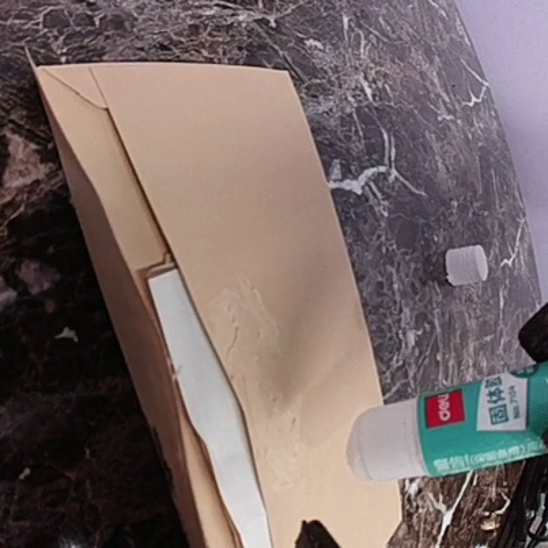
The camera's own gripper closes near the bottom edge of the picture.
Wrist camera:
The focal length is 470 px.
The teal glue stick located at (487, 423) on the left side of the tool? no
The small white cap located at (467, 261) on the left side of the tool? no
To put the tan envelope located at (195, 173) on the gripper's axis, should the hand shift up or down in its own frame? To aim directly at the tan envelope located at (195, 173), the end effector must shift, in its own frame, up.
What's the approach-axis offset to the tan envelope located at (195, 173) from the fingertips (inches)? The fingertips would draw level with the tan envelope located at (195, 173) after a forward move of 3.1 inches.
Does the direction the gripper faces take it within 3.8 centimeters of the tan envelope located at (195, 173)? no
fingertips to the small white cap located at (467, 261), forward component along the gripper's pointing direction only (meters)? The axial distance from the jaws to the small white cap located at (467, 261) is 0.184 meters.
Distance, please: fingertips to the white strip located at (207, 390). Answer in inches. The gap from the gripper tips to the white strip located at (207, 390) is around 1.9 inches.
